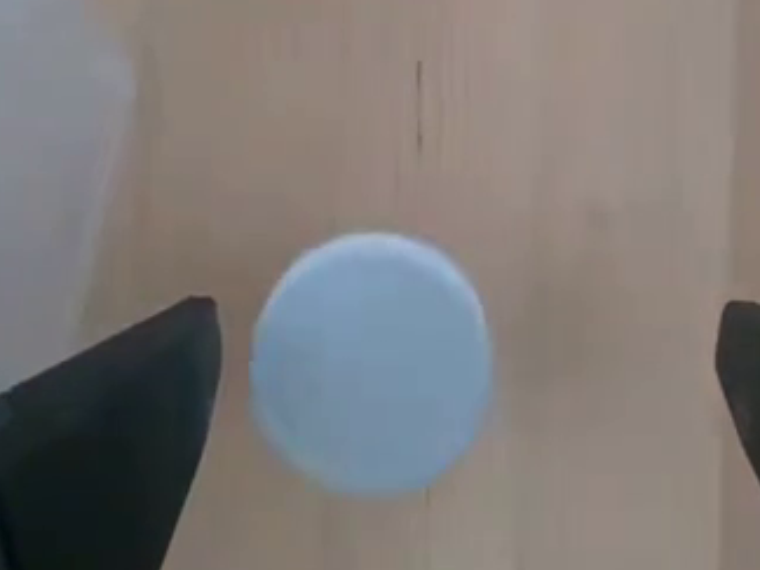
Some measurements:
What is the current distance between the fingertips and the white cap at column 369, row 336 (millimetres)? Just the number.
15
